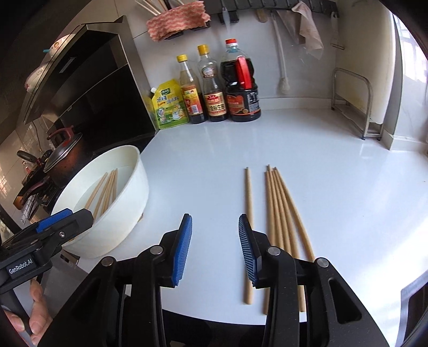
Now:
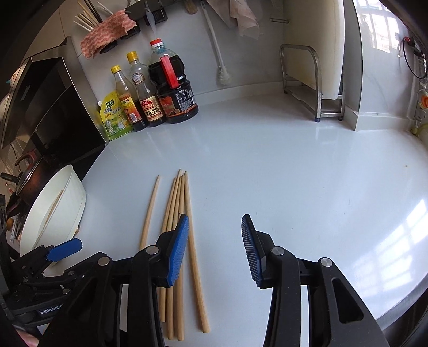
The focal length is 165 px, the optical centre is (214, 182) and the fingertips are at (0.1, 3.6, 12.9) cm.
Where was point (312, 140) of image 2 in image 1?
[355, 154]
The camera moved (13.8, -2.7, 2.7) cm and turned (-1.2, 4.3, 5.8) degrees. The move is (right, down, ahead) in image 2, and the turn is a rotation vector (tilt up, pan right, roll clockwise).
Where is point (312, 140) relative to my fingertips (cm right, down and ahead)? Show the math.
Same point in image 1: (355, 154)
Lens distortion: too large to triangulate
Depth ≈ 26.1 cm
Right of the camera ≈ 18.1 cm
Down from the camera ≈ -7.9 cm
From the fingertips = (right, down, depth) - fingertips = (18.1, -7.9, 26.1) - (0.1, 3.6, 12.9) = (18.0, -11.5, 13.2) cm
Would closing now pinch that exact spot? no
